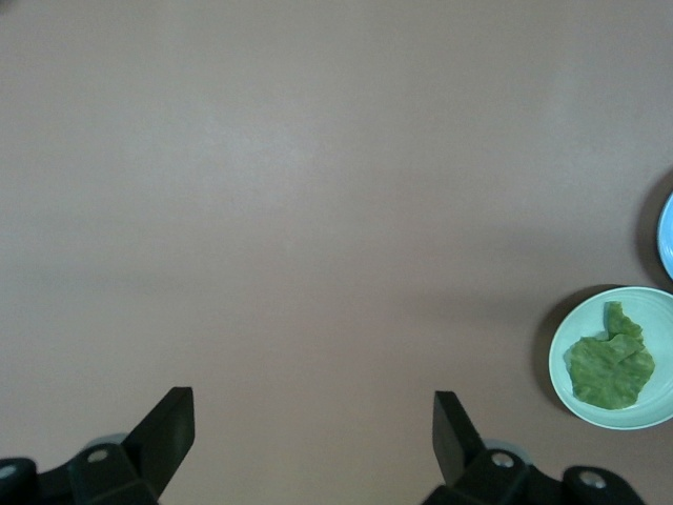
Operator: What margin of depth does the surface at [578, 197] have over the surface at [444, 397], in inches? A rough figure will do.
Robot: 15 in
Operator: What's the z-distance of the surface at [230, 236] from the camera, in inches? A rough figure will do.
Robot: 23 in
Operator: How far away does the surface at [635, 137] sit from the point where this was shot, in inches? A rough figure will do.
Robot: 20 in
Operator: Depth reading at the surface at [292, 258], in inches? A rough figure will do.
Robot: 23 in
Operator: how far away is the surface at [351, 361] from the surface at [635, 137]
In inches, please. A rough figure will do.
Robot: 19 in
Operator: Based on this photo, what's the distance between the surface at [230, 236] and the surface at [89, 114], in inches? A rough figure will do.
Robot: 11 in
